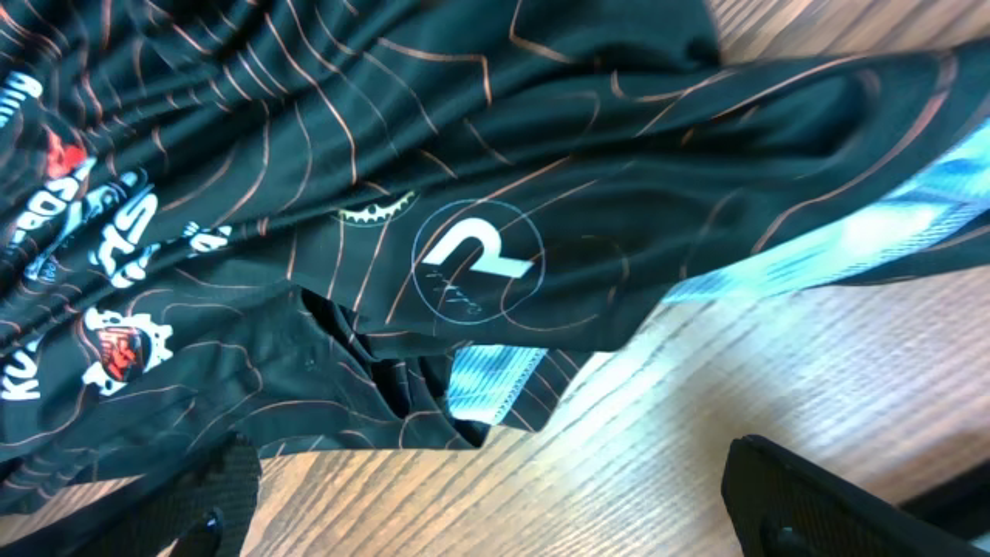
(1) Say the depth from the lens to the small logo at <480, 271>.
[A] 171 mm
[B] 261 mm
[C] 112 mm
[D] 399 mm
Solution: A
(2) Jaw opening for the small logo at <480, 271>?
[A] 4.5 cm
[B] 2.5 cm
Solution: A
